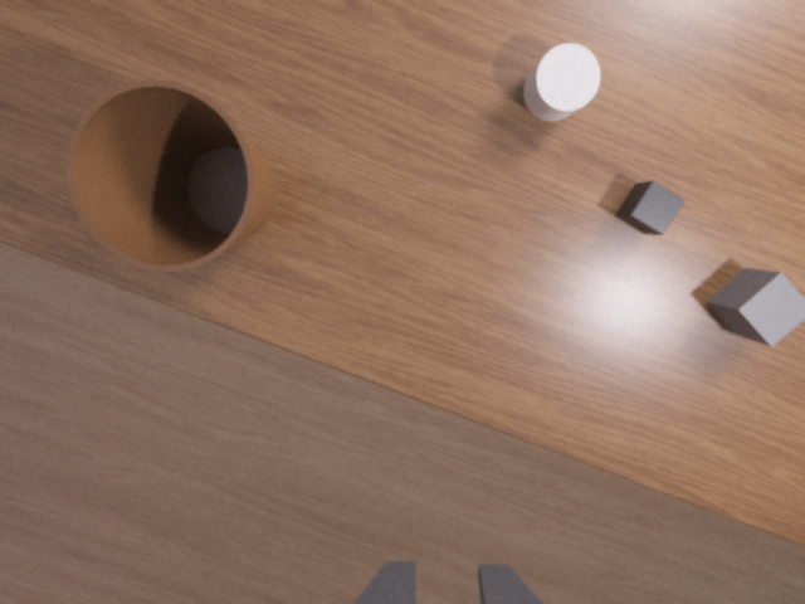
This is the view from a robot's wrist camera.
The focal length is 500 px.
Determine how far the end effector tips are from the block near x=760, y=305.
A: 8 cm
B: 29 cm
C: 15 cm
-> B
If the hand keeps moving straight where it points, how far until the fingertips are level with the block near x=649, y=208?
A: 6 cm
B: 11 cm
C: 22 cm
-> C
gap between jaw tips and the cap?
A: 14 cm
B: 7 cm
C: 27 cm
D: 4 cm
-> C
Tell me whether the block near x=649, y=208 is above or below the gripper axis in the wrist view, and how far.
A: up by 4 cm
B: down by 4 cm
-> A
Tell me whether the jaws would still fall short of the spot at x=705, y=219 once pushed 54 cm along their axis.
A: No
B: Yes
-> A
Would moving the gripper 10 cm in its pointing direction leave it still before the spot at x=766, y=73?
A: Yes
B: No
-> A
